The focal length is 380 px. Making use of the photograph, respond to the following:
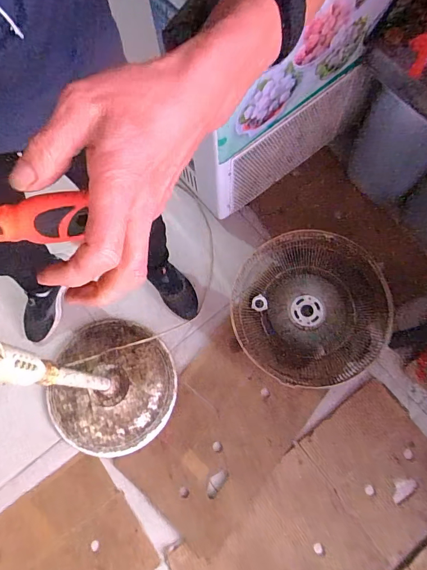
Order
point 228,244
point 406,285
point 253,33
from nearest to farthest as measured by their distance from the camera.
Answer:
point 253,33
point 406,285
point 228,244

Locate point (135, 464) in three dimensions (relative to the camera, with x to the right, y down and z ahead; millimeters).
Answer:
(-218, 499, 1053)

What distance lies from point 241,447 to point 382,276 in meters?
0.613

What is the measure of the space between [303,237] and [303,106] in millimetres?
362

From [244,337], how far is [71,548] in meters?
0.713

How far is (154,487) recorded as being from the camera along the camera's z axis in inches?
40.57

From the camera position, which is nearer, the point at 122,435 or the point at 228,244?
the point at 122,435

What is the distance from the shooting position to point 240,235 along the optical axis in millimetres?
1246

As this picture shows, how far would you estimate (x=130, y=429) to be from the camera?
1.041m

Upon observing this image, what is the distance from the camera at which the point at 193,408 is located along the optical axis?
1088 mm

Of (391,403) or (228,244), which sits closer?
(391,403)

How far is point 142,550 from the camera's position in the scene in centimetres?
98.2

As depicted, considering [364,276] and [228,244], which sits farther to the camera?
[228,244]

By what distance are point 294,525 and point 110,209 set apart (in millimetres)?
1048

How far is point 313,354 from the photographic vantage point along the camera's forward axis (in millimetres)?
1058

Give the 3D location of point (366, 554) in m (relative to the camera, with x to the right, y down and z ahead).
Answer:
(0.378, 0.664, 0.935)

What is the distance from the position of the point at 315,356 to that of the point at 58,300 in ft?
2.571

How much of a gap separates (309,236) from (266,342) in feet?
1.137

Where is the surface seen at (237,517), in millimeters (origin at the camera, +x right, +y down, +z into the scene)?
(63, 610, 996)

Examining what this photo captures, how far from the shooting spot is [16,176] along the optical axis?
0.757ft

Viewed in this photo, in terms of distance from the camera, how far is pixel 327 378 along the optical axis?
1031 mm

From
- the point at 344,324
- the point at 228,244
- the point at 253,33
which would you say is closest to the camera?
the point at 253,33

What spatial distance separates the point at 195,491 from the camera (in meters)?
1.011
